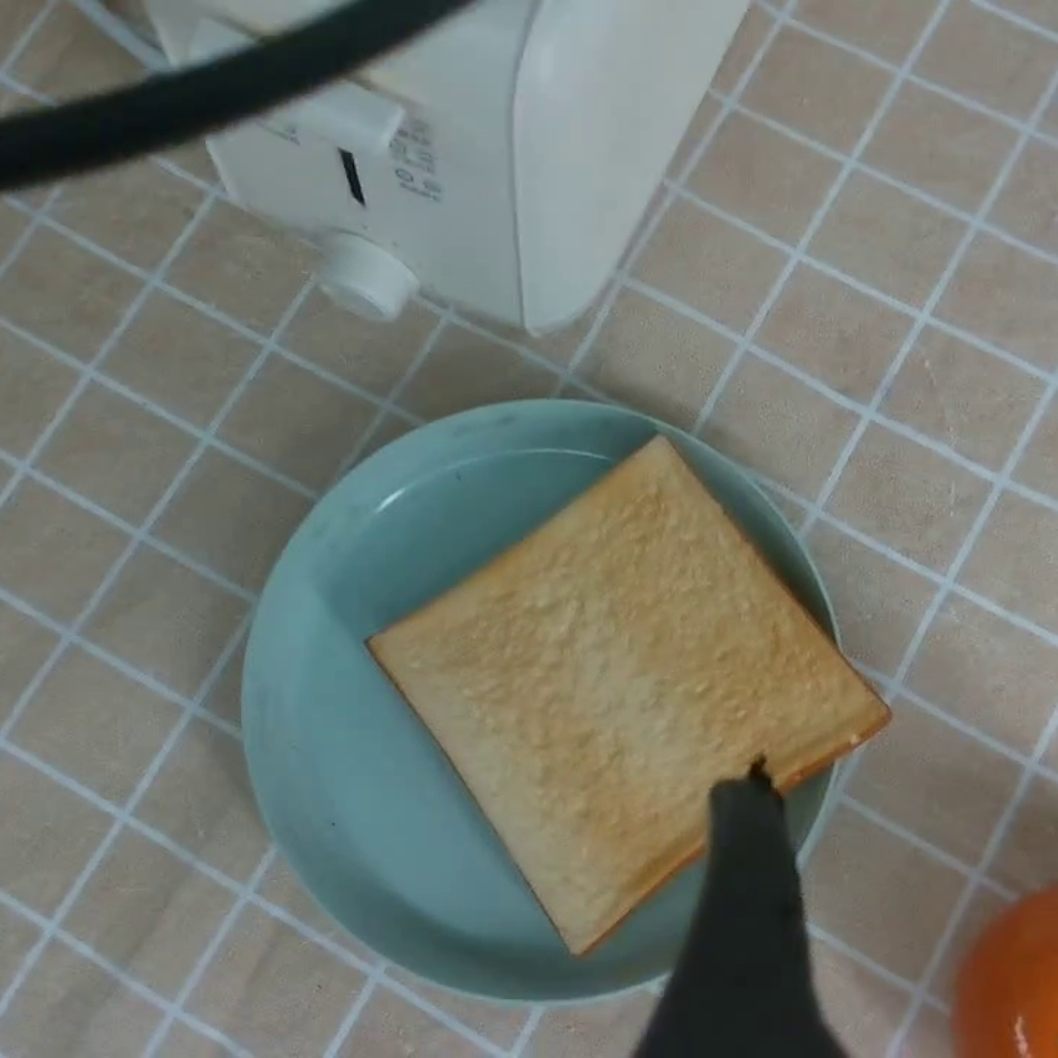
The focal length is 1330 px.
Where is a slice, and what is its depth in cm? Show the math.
Location: (617, 666)
Opposite edges: (474, 798), (771, 572)
Size in the image = √((771 − 474)² + (798 − 572)²) = 373 px
Physical size ≈ 11.4 cm
Depth = focal length × physical size / size in the image = 1330 × 11.4 / 373 = 40.6 cm
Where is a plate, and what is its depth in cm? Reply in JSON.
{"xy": [388, 842], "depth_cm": 41.8}
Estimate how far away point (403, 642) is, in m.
0.402
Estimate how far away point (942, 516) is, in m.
0.440
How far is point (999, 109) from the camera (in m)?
0.476
